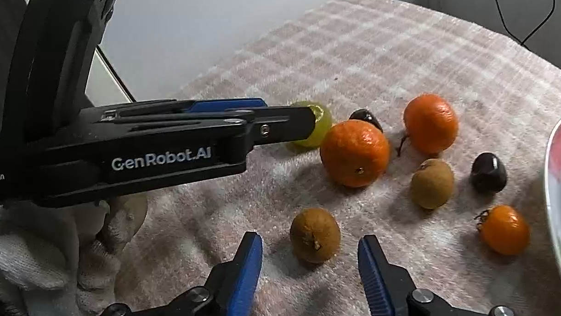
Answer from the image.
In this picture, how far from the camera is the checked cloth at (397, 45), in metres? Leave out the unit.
0.253
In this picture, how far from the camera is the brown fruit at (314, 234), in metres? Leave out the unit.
0.132
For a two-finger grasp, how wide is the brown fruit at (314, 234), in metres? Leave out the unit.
0.025
